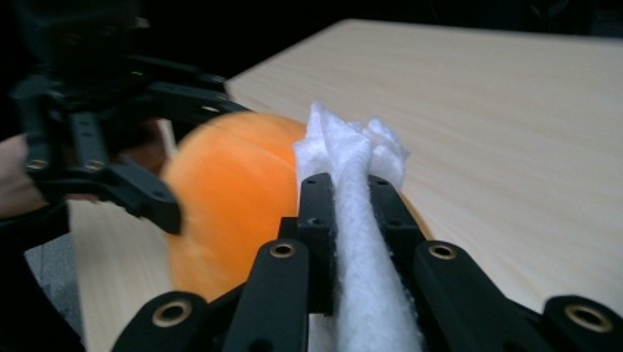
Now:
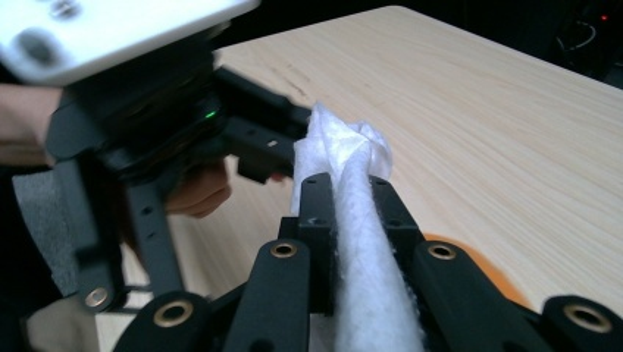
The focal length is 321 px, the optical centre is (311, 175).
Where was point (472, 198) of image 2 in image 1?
[422, 175]
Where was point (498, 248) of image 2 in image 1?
[449, 215]
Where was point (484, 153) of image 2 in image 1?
[432, 130]
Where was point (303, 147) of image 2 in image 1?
moved
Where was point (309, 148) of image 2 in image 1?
moved
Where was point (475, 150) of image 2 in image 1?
[424, 130]
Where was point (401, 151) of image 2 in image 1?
hidden
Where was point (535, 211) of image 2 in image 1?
[484, 172]
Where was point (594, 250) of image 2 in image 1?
[543, 194]
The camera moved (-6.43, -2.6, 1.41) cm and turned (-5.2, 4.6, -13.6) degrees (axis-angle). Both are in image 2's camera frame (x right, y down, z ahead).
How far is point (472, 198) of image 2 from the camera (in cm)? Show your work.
Match in image 1: (422, 175)
Lens distortion: small
Corrected for the turn = (422, 175) rotated by (5.2, -4.6, 13.6) degrees = (395, 169)
Disparity in x = 395 - 472 = -77 px
Pixels from centre = 395 - 311 = 84 px
Depth = (focal length * move right - pixels from centre * move ahead) / disparity = (321 * (-6.43) - 84 * 1.41) / (-77) = (-2064.03 - 118.44) / (-77) = -2182.47 / (-77) = 28.3 cm
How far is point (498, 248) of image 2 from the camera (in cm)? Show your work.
Match in image 1: (449, 215)
Lens distortion: small
Corrected for the turn = (449, 215) rotated by (5.2, -4.6, 13.6) degrees = (409, 212)
Disparity in x = 409 - 498 = -89 px
Pixels from centre = 409 - 311 = 98 px
Depth = (focal length * move right - pixels from centre * move ahead) / disparity = (321 * (-6.43) - 98 * 1.41) / (-89) = (-2064.03 - 138.18) / (-89) = -2202.21 / (-89) = 24.7 cm
